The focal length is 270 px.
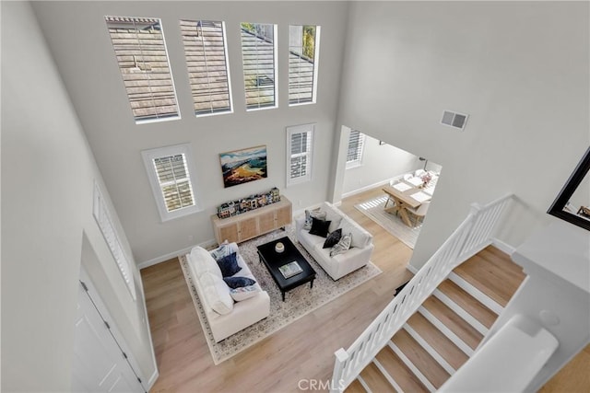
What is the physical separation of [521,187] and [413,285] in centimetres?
219

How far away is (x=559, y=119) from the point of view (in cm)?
306

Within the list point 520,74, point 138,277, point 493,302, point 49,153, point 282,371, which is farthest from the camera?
point 138,277

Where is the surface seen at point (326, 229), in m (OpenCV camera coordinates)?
(0.68, 0.71, 5.69)

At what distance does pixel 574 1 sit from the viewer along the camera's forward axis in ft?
9.01

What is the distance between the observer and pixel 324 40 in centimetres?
527

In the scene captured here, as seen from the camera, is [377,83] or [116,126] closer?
[116,126]

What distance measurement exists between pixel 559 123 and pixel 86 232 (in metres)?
5.08

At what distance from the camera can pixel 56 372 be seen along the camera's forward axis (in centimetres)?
127

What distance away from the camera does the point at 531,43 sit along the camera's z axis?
3.10 metres

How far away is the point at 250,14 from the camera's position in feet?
14.4

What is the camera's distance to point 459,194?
4258mm

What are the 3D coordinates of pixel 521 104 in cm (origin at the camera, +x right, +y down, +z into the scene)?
(282, -115, 333)

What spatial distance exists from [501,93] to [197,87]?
4.56 m

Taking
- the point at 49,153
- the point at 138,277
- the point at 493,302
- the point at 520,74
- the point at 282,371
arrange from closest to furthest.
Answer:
the point at 49,153, the point at 493,302, the point at 520,74, the point at 282,371, the point at 138,277

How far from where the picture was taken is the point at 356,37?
521cm

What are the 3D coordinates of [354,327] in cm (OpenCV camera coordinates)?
(100, 220, 450)

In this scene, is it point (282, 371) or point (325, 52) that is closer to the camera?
point (282, 371)

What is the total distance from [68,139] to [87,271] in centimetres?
141

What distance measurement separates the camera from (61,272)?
158cm

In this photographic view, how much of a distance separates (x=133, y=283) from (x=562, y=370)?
192 inches

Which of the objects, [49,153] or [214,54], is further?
[214,54]

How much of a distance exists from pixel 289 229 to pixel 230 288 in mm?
2585
